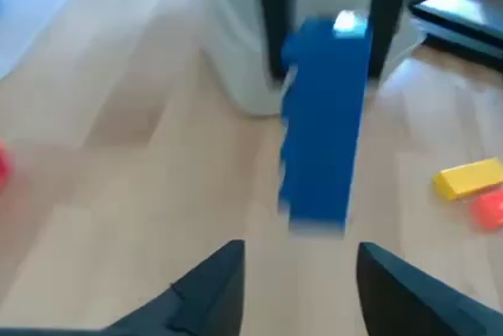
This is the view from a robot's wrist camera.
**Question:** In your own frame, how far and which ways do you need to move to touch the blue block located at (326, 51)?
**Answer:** Looks like 1.0 centimetres right, 5.6 centimetres up and 3.6 centimetres forward.

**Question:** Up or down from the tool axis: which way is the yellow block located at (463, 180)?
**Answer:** To aim directly at the yellow block located at (463, 180), the end effector must shift, in its own frame, down.

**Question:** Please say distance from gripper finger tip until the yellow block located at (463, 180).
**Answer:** I estimate 35.0 centimetres.

